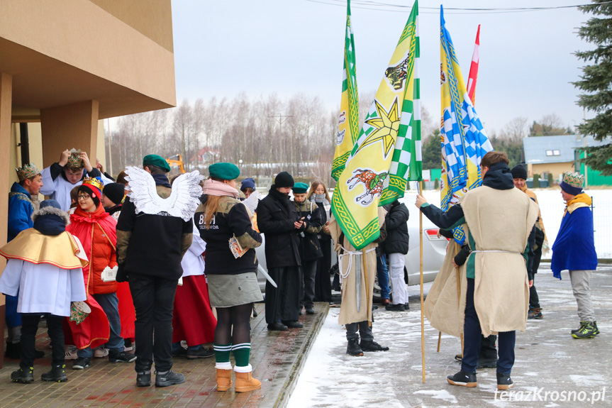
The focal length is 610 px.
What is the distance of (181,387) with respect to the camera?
5496 millimetres

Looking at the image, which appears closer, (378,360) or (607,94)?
(378,360)

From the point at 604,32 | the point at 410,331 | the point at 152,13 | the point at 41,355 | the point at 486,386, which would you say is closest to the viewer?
the point at 486,386

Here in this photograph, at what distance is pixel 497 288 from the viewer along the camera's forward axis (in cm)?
544

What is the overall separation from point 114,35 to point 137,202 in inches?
156

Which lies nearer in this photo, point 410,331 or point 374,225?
point 374,225

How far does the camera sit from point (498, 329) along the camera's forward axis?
5.37m

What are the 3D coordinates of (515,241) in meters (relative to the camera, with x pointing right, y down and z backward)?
(1.88, 0.34, -5.48)

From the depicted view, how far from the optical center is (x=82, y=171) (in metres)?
7.98

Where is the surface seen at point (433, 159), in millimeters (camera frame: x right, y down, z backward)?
(13245, -4636, -63344)

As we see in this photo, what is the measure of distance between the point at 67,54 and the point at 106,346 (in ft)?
10.9

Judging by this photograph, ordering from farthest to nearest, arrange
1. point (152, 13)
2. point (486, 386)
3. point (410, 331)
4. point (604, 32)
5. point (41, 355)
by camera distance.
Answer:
point (604, 32)
point (152, 13)
point (410, 331)
point (41, 355)
point (486, 386)

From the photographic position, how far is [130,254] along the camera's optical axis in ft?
17.5

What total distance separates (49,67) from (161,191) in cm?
262

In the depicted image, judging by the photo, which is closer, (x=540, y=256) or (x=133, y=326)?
(x=133, y=326)

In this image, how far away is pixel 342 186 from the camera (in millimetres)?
6539

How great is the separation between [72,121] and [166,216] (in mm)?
4970

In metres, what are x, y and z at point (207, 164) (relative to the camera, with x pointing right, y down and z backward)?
(-10.14, -4.08, -62.78)

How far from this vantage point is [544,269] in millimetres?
15219

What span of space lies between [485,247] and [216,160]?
6162 centimetres

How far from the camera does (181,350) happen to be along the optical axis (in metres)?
6.80

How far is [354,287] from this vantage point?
22.2ft

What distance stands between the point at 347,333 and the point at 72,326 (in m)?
2.91
